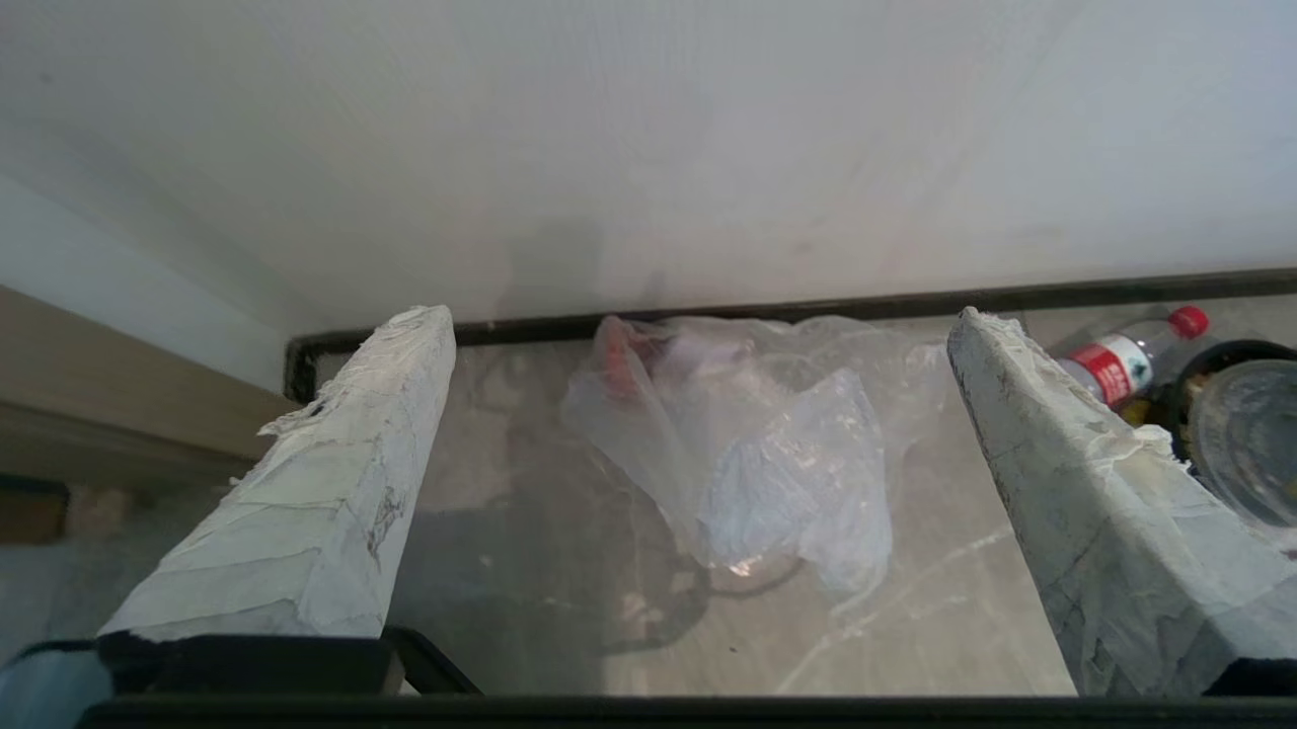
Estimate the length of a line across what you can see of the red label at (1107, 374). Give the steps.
Actual span ≈ 5.9 cm
Edge pixels: (1085, 346), (1125, 396)
Apparent span = √((1125 - 1085)² + (396 - 346)²) = 64 px
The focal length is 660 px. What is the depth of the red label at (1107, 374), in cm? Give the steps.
Distance from the camera = focal length × actual span / apparent span = 660 × 5.9 / 64 = 60.8 cm
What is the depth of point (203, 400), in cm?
57.3
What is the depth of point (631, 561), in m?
0.65
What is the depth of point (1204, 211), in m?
0.54
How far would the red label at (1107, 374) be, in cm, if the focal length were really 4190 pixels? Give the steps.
Distance from the camera = focal length × actual span / apparent span = 4190 × 5.9 / 64 = 386.3 cm
